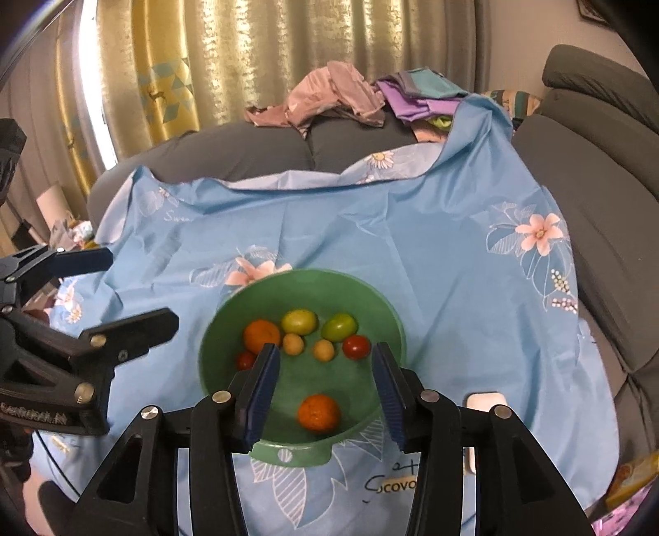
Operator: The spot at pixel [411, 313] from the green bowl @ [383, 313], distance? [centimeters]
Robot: The estimated distance from the green bowl @ [383, 313] to the spot at pixel [411, 313] is 9.7 cm.
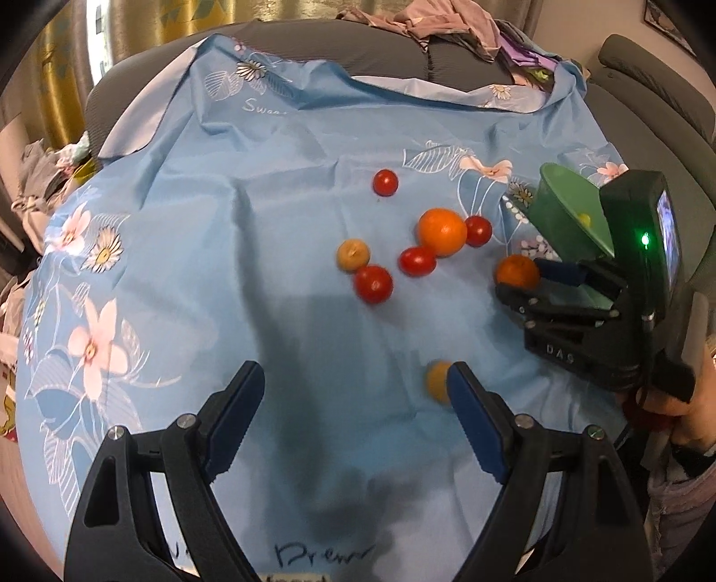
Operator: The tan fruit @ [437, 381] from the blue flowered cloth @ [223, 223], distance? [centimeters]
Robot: The estimated distance from the blue flowered cloth @ [223, 223] to the tan fruit @ [437, 381] is 19.9 cm.
